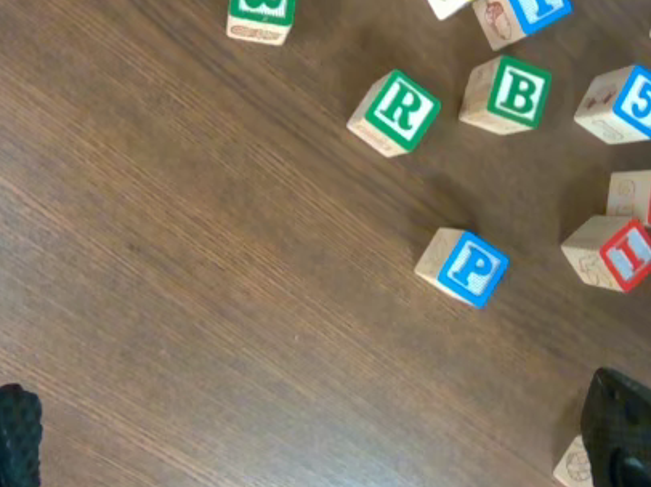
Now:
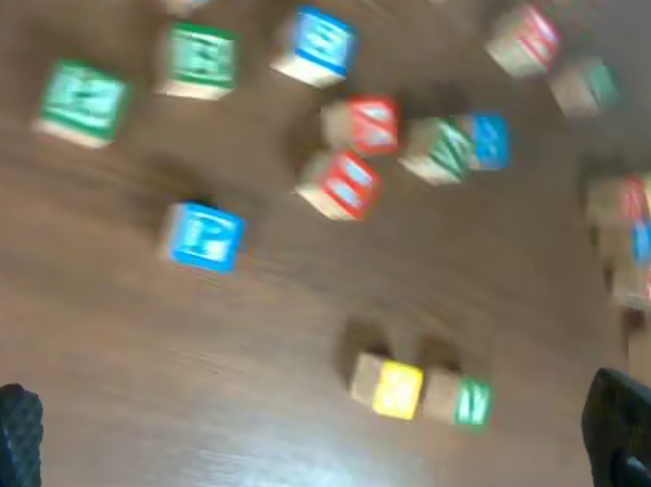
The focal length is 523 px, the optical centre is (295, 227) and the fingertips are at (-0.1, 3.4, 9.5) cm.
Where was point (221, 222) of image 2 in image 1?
[489, 257]
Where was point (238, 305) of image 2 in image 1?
[471, 343]
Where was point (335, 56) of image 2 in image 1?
[650, 120]
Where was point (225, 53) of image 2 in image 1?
[537, 94]
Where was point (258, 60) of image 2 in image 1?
[565, 108]
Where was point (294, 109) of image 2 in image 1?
[583, 165]
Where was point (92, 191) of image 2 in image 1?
[376, 196]
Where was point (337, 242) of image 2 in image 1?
[585, 309]
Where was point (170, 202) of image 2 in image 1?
[440, 225]
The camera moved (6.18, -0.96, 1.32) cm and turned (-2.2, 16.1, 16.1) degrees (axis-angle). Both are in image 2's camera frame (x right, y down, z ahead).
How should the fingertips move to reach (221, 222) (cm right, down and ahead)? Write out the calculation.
Same point in image 1: (489, 257)
Lens distortion: small
With the camera's turn undone = (489, 257) rotated by (2.2, -16.1, -16.1) degrees = (334, 204)
Disparity in x = 334 - 221 = 113 px
Pixels from centre = 334 - 295 = 39 px
Depth = (focal length * move right - pixels from centre * move ahead) / disparity = (523 * 6.18 - 39 * 1.32) / 113 = (3232.14 - 51.48) / 113 = 3180.66 / 113 = 28.1 cm
Right of the camera = (x - centre x) * depth / focal length = (221 - 295) * 28.1 / 523 = -4.0 cm
Down from the camera = (y - centre y) * depth / focal length = (222 - 227) * 28.1 / 523 = -0.3 cm
Offset = (right, down, depth) - fingertips = (-4.0, -0.3, 28.1) - (-0.1, 3.4, 9.5) = (-3.9, -3.7, 18.6) cm
Between the fingers? no
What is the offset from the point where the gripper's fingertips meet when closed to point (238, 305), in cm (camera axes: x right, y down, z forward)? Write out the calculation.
Same point in image 1: (471, 343)
Lens distortion: small
With the camera's turn undone = (471, 343) rotated by (2.2, -16.1, -16.1) degrees = (340, 286)
Disparity in x = 340 - 238 = 102 px
Pixels from centre = 340 - 295 = 45 px
Depth = (focal length * move right - pixels from centre * move ahead) / disparity = (523 * 6.18 - 45 * 1.32) / 102 = (3232.14 - 59.4) / 102 = 3172.74 / 102 = 31.1 cm
Right of the camera = (x - centre x) * depth / focal length = (238 - 295) * 31.1 / 523 = -3.4 cm
Down from the camera = (y - centre y) * depth / focal length = (305 - 227) * 31.1 / 523 = 4.6 cm
Offset = (right, down, depth) - fingertips = (-3.4, 4.6, 31.1) - (-0.1, 3.4, 9.5) = (-3.3, 1.2, 21.6) cm
Between the fingers? no
